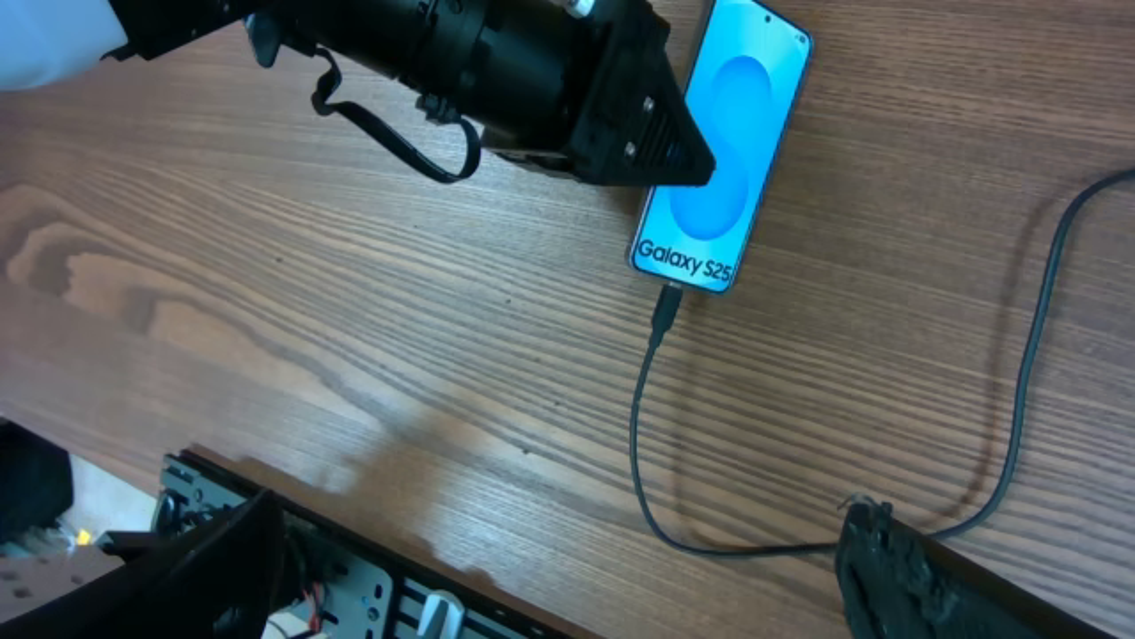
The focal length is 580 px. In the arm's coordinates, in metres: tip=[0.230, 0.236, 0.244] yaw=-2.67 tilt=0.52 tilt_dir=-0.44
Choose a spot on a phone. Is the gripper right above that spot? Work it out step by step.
Phone: pixel (754, 52)
Spot straight below the gripper: (710, 368)
Error right in the image ~ 0.024 m
Error up in the image ~ 0.170 m
Image right, in the arm's axes = (cos(yaw), sin(yaw)) = (cos(-2.67), sin(-2.67)) = (-0.891, -0.454)
Image up, in the arm's axes = (-sin(yaw), cos(yaw)) = (0.454, -0.891)
Move = error right * image right + error up * image up = 0.024 * (-0.891, -0.454) + 0.170 * (0.454, -0.891) = (0.056, -0.162) m
New position = tip + move = (0.230, 0.236) + (0.056, -0.162) = (0.286, 0.074) m
Distance to move = sqrt(0.056**2 + (-0.162)**2) = 0.171 m
Lined up (within 0.02 m)? 0.171 >= 0.02, so no
